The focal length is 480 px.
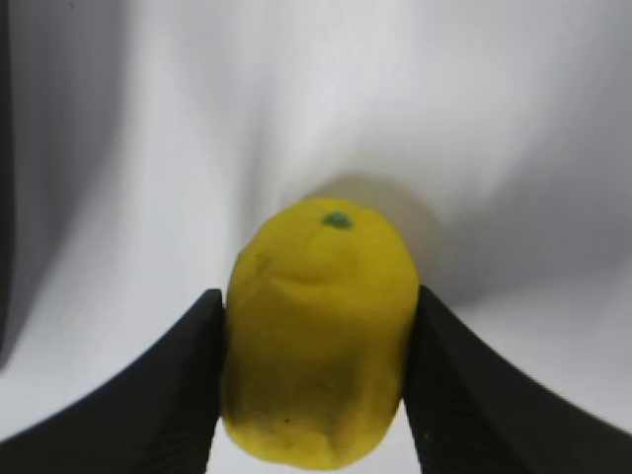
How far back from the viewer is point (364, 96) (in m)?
0.115

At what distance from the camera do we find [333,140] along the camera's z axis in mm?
122

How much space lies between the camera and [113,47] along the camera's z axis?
137 mm

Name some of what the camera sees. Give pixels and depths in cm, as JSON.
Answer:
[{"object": "lemon", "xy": [318, 337], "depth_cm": 9.5}]

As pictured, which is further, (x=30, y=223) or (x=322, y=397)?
(x=30, y=223)

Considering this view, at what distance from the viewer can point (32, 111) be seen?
15.1 centimetres

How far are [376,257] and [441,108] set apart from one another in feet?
0.124

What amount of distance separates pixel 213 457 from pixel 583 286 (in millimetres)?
145

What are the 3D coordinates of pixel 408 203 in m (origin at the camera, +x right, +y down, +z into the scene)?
(0.023, -0.004, 0.121)

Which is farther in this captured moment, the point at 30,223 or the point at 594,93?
the point at 30,223

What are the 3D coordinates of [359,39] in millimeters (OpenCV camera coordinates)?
(10, -41, 111)

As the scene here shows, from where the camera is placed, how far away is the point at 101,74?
0.142 m

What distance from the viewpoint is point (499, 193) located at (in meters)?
0.112

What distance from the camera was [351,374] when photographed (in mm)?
96

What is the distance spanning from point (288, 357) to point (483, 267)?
2.15 inches

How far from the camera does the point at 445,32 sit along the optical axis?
0.342ft

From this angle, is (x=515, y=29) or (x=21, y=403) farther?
(x=21, y=403)

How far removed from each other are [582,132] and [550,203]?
0.054 feet
